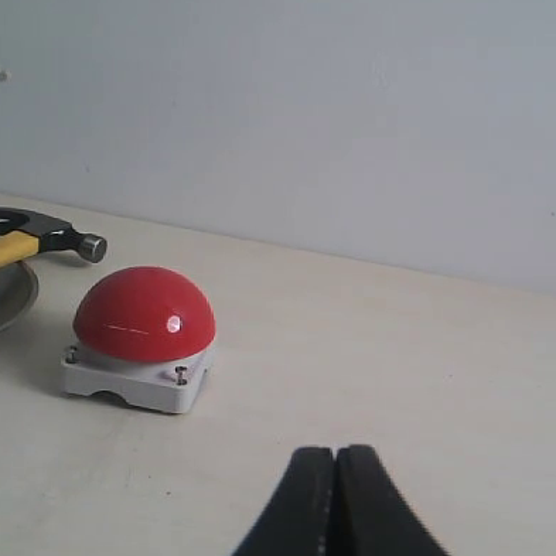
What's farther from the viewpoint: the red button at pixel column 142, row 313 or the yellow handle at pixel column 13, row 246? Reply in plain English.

When the red button at pixel column 142, row 313 and the yellow handle at pixel column 13, row 246 are compared by camera distance, the farther is the yellow handle.

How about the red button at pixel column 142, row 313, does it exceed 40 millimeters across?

Yes.

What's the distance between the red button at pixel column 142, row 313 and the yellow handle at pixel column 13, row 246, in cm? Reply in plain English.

Measured in 3D, the distance from the red button at pixel column 142, row 313 to the yellow handle at pixel column 13, row 246 is 17.0 centimeters.

